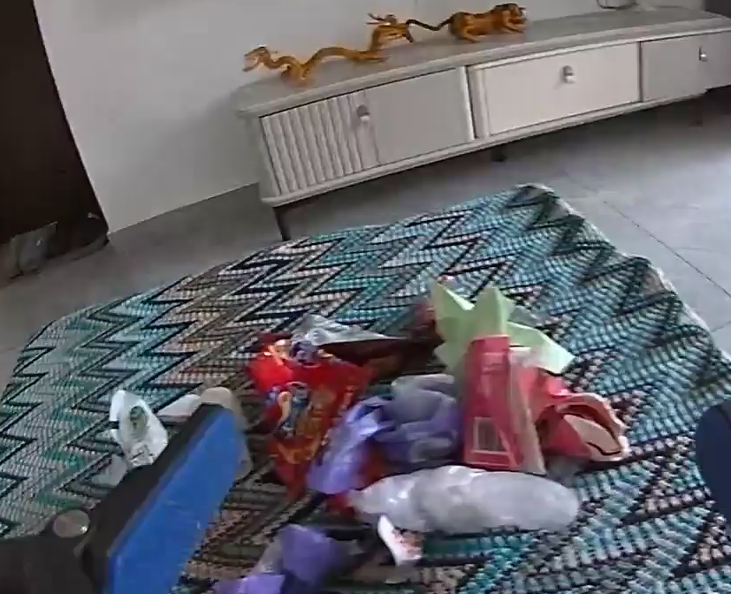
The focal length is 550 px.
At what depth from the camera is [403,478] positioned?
255 millimetres

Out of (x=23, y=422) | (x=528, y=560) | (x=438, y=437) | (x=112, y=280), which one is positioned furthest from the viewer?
(x=112, y=280)

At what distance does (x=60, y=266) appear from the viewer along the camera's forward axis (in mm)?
1827

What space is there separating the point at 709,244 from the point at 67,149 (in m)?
2.332

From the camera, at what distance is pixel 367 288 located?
44.3 centimetres

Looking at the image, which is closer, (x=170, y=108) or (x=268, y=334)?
(x=268, y=334)

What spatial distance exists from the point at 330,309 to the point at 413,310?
0.224 ft

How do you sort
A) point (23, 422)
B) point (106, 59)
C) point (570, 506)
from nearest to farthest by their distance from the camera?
1. point (570, 506)
2. point (23, 422)
3. point (106, 59)

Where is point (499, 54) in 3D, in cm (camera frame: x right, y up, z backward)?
(36.3, 68.4, -138.8)

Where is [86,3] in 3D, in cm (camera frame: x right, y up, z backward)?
(-90.2, 84.2, -132.5)

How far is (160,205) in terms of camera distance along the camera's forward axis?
173.2cm

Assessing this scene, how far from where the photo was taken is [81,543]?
69 millimetres

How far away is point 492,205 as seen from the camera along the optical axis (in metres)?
0.494

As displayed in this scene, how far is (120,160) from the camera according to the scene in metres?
1.622

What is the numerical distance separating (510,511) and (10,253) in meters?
2.402

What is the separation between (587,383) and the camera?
30.6 centimetres

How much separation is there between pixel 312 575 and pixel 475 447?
10.6cm

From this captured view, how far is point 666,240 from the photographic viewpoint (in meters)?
1.154

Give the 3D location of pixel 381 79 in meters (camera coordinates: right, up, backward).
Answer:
(0.029, 0.574, -1.368)

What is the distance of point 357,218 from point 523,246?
114.9 centimetres

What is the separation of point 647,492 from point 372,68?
137.7 cm

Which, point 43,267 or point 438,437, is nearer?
point 438,437

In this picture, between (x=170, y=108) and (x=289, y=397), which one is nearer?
(x=289, y=397)
